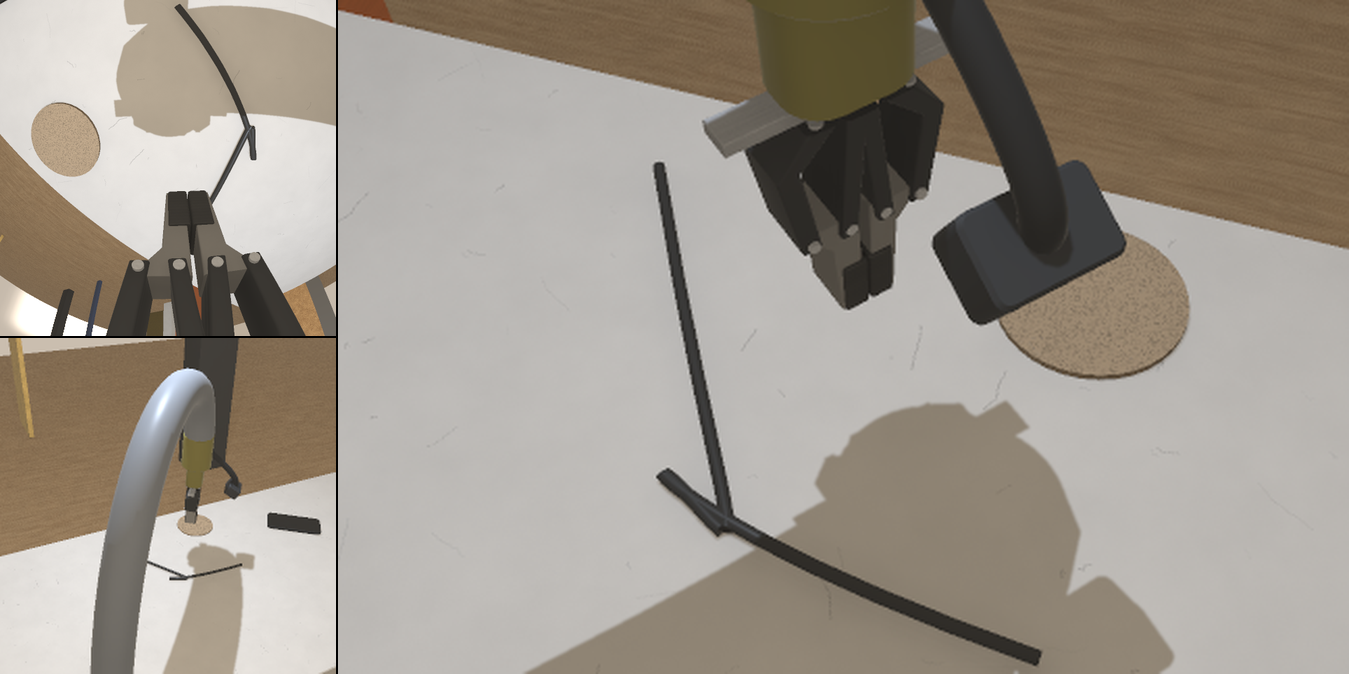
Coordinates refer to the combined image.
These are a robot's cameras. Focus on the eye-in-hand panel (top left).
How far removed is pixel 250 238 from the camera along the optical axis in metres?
0.30

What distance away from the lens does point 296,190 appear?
0.25m

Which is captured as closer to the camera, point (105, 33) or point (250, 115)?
point (105, 33)

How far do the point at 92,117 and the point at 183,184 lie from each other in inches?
5.27

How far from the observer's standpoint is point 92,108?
198 millimetres

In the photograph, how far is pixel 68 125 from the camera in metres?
0.20

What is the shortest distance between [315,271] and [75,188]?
2.080ft

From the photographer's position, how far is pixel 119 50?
0.545 feet

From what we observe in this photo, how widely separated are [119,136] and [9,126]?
0.16m

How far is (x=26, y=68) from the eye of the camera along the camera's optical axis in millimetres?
169

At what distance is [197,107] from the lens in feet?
0.64

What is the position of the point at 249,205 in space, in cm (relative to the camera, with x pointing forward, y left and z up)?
(26.5, -11.6, -5.3)

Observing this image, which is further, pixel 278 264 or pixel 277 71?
pixel 278 264

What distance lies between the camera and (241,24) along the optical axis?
148 mm

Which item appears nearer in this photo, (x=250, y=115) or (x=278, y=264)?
(x=250, y=115)

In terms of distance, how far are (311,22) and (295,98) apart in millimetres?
94

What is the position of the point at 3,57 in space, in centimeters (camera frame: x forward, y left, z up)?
(15.7, 20.1, 13.3)

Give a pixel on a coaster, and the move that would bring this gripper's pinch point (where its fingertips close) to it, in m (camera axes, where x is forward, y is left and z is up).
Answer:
(65, 139), offset (0.097, 0.131, 0.057)
